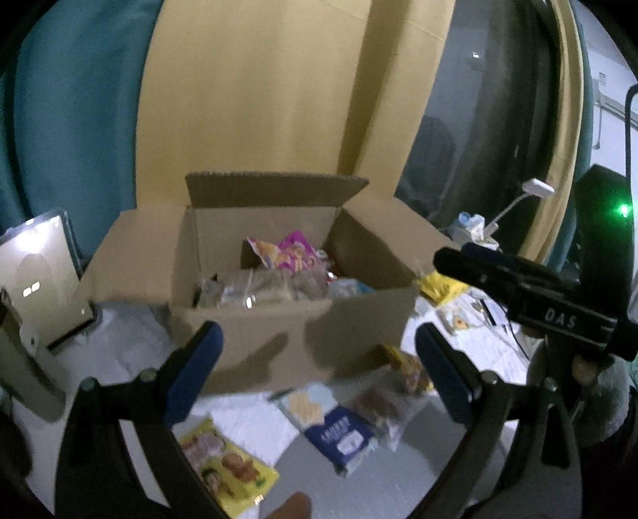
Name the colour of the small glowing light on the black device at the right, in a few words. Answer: Bright green
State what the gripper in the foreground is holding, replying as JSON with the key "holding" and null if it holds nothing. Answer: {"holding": null}
How far is it from the blue-and-white cracker pack at (331,427) over to the open cardboard box at (255,339)? Round it. Answer: 0.13 m.
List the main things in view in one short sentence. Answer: An open cardboard box, several snack-like packets, yellow and blue-green curtains, a window, a small white lamp and black gripper parts are in view.
Does the blue-and-white cracker pack at (331,427) appear closer to the camera than the spot at pixel (323,372) in this picture? True or false? Answer: True.
depth of the pink pack at (289,252)
Round it. Answer: 0.39 m.
How far away does the orange pack at (407,367) sit from the point where this was shot? Round it. Answer: 0.25 m.
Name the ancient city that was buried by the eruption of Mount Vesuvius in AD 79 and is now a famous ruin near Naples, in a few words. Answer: Pompeii
